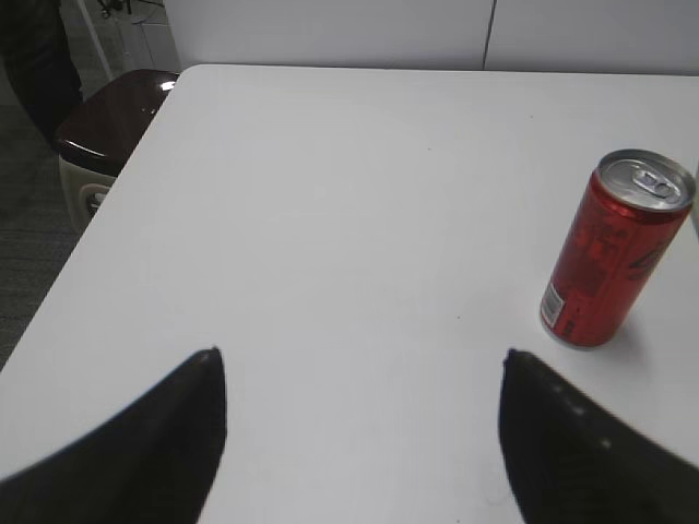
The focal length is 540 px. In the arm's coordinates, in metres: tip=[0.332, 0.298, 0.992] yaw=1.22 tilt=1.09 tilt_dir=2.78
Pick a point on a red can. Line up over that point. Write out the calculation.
Red can: pixel (639, 193)
Spot straight below the gripper: below the picture
Error right in the picture ≈ 0.164 m
Error up in the picture ≈ 0.176 m
Picture right, in the arm's axes = (cos(yaw), sin(yaw)) = (cos(1.22), sin(1.22)) = (0.344, 0.939)
Picture up, in the arm's axes = (-sin(yaw), cos(yaw)) = (-0.939, 0.344)
Move = error right * picture right + error up * picture up = 0.164 * (0.344, 0.939) + 0.176 * (-0.939, 0.344) = (-0.109, 0.215) m
New position = tip + move = (0.332, 0.298) + (-0.109, 0.215) = (0.223, 0.513) m
Length of the move = sqrt((-0.109)^2 + 0.215^2) = 0.241 m
Lined up before the move (within 0.02 m)? 0.241 >= 0.02, so no
